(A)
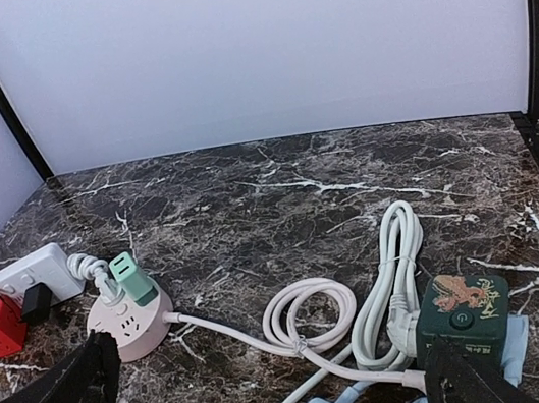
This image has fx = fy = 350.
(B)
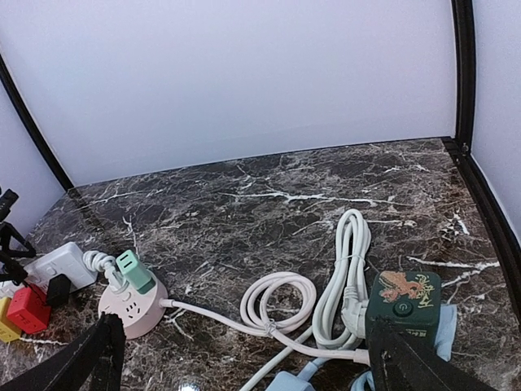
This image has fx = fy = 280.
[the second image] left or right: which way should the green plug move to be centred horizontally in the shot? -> right
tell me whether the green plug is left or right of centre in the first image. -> left
